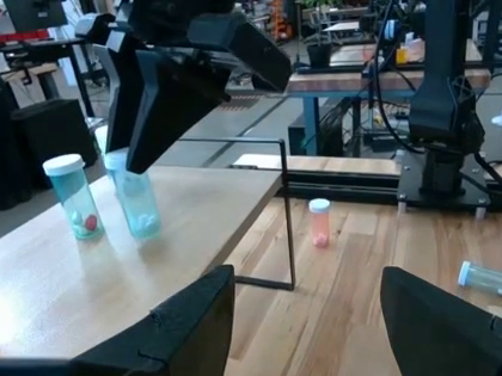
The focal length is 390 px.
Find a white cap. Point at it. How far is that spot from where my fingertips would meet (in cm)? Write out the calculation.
Where the fingertips would meet: pixel (315, 285), depth: about 11.0 cm
White cap: pixel (63, 165), depth: about 27.6 cm
Forward = object depth - fingertip depth = 27.6 - 11.0 = 16.6 cm
Right of the fingertips: about -16.5 cm
Down from the fingertips: about -5.7 cm
Total distance = sqrt(forward^2 + right^2 + down^2) = sqrt(16.6^2 + (-16.5)^2 + (-5.7)^2) = 24.1 cm
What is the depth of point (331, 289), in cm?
43.8
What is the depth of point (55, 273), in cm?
26.2
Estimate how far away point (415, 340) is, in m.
0.09
